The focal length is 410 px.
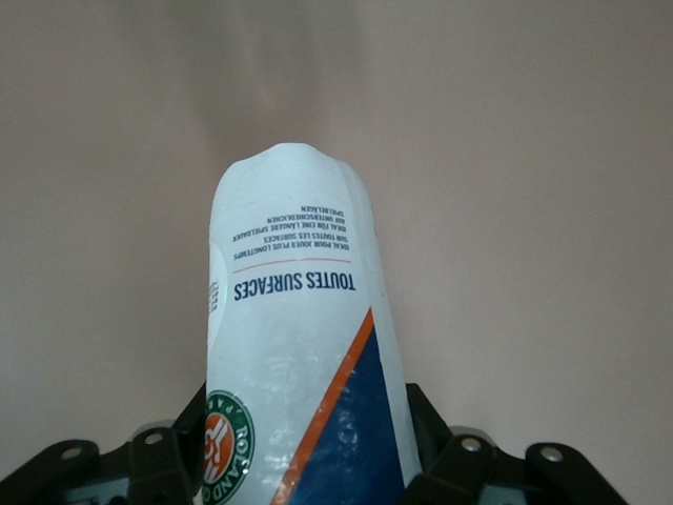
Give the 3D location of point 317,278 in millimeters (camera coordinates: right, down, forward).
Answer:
(-7, 6, 125)

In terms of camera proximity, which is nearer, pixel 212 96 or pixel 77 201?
pixel 212 96

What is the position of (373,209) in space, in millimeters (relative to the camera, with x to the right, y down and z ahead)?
(27, -38, 328)

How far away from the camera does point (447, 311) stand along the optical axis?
0.37 metres

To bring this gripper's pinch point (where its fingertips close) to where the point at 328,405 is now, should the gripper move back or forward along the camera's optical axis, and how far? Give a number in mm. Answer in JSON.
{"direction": "back", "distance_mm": 55}

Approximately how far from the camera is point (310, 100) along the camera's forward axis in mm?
294

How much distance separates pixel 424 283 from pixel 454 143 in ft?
0.39

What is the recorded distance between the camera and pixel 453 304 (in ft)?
1.20

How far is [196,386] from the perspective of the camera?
40.3 centimetres

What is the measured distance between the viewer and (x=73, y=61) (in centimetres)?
28.4

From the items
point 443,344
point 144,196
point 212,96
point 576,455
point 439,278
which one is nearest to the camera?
point 576,455

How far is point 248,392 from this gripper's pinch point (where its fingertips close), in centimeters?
6.0

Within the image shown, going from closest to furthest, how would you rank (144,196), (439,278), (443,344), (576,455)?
1. (576,455)
2. (144,196)
3. (439,278)
4. (443,344)

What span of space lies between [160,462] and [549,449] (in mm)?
99

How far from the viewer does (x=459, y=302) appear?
0.36 meters

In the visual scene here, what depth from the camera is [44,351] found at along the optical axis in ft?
1.27

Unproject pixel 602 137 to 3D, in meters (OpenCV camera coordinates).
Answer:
(0.198, -0.090, 0.305)

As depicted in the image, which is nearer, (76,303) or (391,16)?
(391,16)

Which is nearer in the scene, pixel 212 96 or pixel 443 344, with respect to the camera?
pixel 212 96

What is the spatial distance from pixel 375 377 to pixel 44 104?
322mm

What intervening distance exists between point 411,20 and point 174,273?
271mm

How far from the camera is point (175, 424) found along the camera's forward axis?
12.1cm

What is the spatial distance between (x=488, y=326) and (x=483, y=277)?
53 mm

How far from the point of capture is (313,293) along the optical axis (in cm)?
12.3

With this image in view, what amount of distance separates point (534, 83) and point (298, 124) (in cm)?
17.3

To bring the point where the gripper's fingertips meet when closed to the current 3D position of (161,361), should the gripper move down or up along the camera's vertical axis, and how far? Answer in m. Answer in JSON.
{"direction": "down", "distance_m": 0.038}

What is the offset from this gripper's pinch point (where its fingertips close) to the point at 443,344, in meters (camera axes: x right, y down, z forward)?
(0.107, 0.020, 0.218)
